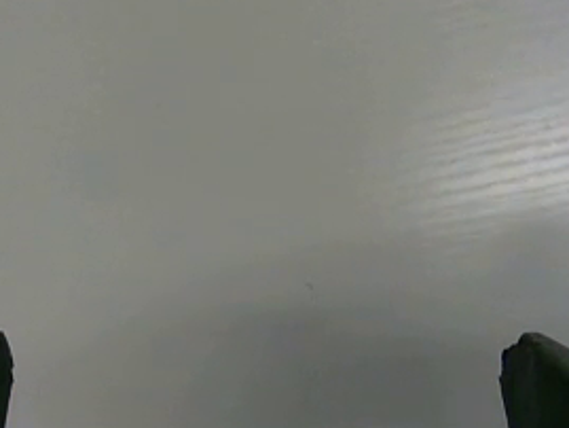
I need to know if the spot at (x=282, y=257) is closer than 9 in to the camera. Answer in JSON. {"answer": false}
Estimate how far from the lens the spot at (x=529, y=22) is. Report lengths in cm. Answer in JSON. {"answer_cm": 28.4}
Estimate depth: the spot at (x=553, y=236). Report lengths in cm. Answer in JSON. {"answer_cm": 28.1}
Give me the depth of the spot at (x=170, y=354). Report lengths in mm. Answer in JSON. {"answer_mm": 321}
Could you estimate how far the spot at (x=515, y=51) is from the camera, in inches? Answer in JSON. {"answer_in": 11.2}
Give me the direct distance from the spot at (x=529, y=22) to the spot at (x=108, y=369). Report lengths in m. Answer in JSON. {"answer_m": 0.203}
